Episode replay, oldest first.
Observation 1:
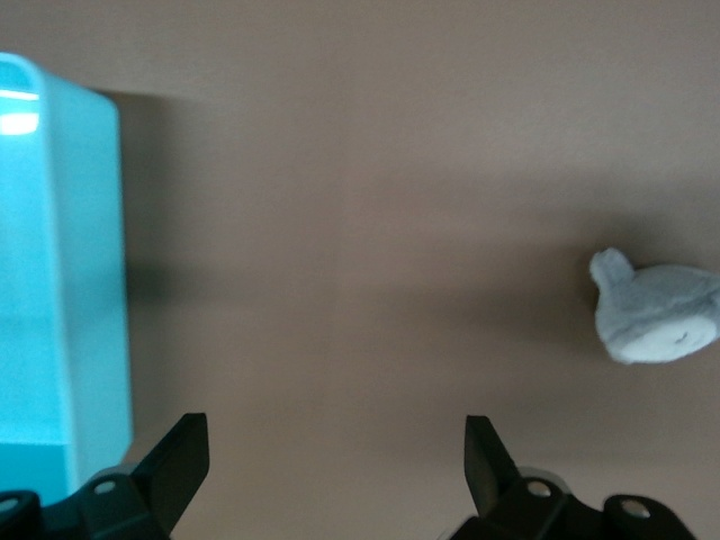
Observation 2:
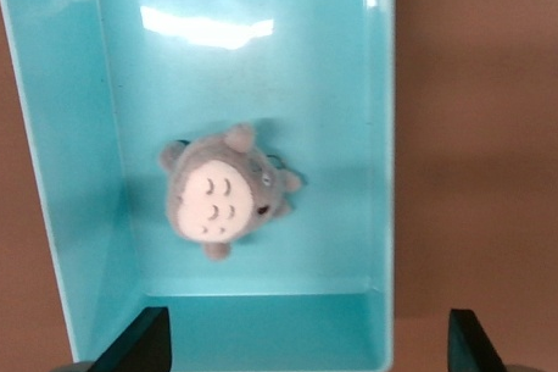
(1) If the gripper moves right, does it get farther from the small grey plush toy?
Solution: Yes
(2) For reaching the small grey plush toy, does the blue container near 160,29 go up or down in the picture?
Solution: Down
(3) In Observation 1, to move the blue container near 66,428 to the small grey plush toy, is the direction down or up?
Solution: Up
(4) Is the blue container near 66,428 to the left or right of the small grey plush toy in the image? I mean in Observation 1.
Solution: Left
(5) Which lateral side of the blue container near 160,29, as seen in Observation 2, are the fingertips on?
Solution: Right
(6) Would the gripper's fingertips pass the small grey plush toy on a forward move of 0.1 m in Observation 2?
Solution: No
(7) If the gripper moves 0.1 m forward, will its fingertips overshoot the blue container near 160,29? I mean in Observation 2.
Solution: No
